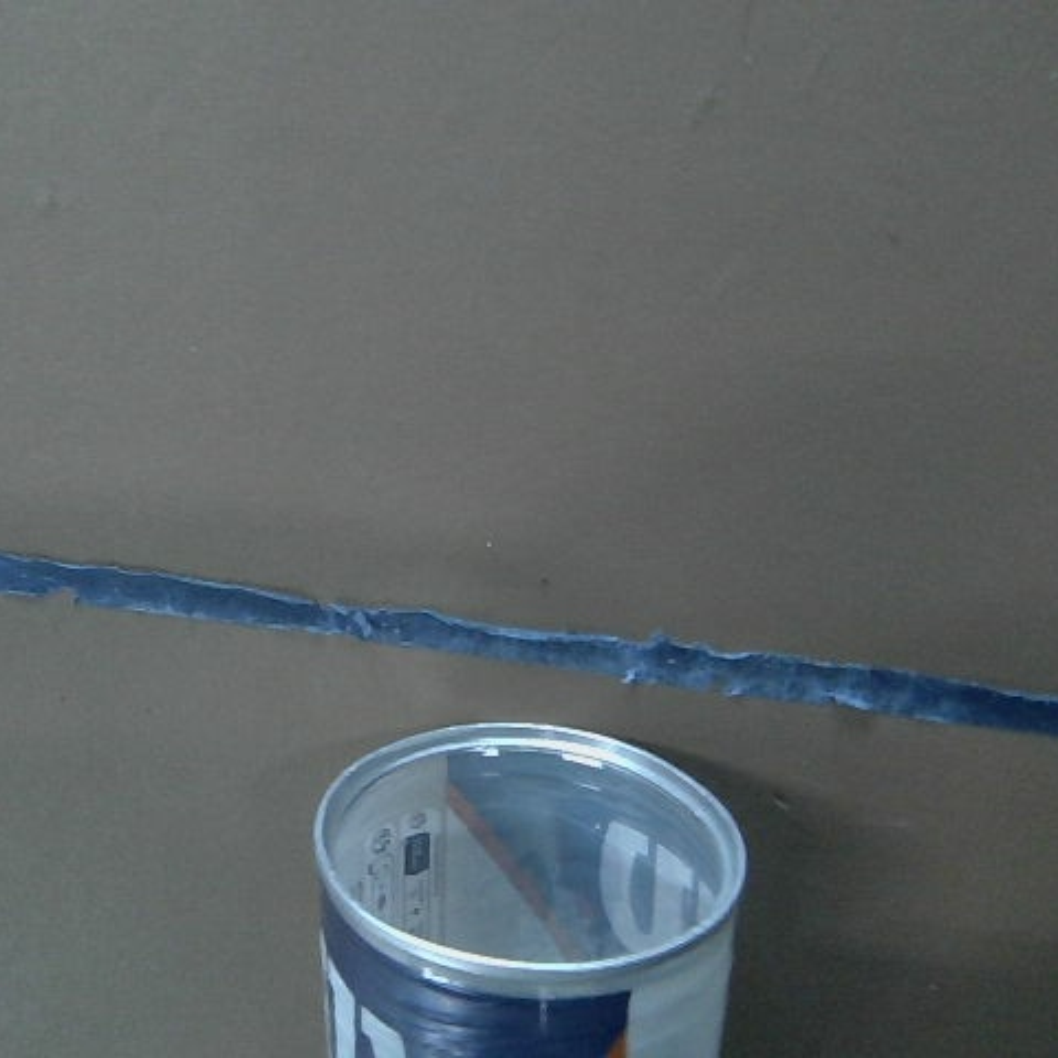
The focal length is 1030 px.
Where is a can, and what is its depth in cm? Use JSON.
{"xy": [534, 880], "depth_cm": 22.4}
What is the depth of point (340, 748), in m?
0.229
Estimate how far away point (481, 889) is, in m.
0.225
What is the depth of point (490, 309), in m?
0.198
